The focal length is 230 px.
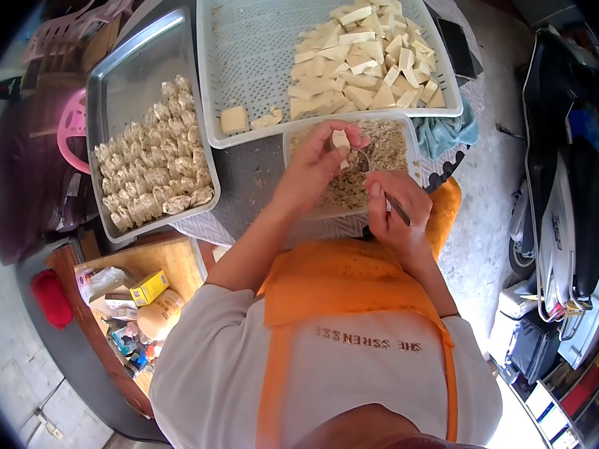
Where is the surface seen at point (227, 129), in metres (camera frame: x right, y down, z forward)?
(-0.126, -0.167, 0.364)

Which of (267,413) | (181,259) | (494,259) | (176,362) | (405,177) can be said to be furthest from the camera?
(494,259)

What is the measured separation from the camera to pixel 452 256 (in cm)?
109.0

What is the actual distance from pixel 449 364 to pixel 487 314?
160.8cm

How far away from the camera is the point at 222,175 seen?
0.403 meters

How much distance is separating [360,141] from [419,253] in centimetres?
17.4

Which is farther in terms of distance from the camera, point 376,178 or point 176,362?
point 376,178

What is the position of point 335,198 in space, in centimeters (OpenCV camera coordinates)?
(5.7, -4.1, 36.4)

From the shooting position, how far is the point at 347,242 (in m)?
0.391

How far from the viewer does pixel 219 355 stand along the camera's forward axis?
0.544 ft

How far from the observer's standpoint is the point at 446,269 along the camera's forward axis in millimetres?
1122

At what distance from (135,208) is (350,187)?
16.77 inches

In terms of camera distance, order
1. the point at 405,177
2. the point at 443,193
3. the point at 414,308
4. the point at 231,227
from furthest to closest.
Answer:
the point at 443,193, the point at 231,227, the point at 405,177, the point at 414,308

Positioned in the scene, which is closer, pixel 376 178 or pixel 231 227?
pixel 376 178

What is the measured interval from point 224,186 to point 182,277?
37.1cm

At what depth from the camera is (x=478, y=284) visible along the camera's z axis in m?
1.092

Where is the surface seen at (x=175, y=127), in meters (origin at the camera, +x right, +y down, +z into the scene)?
(-0.228, -0.182, 0.353)

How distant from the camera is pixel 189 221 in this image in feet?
1.408

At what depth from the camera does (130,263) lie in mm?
626

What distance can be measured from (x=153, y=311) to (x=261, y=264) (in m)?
0.425

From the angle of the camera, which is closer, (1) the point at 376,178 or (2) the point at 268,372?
(2) the point at 268,372

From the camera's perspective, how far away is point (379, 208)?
0.240 meters

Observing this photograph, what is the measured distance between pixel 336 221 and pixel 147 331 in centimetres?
56.1
